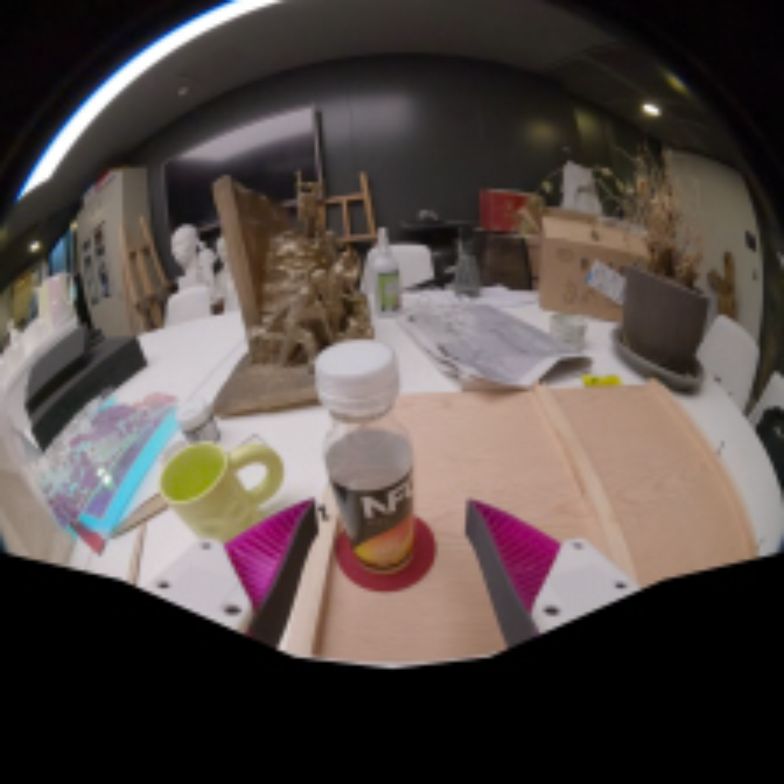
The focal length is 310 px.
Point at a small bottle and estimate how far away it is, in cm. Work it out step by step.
Position in the image: (369, 456)
Edge pixels: (326, 462), (409, 452)
Size in the image = √((409 - 326)² + (462 - 452)²) = 84 px
Real size ≈ 4.4 cm
Distance = focal length × real size / size in the image = 310 × 4.4 / 84 = 16.2 cm
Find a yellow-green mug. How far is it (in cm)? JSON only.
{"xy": [187, 474], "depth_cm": 24.7}
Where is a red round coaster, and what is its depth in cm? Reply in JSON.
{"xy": [421, 558], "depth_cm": 23.9}
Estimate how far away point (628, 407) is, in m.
0.379
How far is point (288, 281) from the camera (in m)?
0.531
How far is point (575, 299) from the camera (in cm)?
72.1
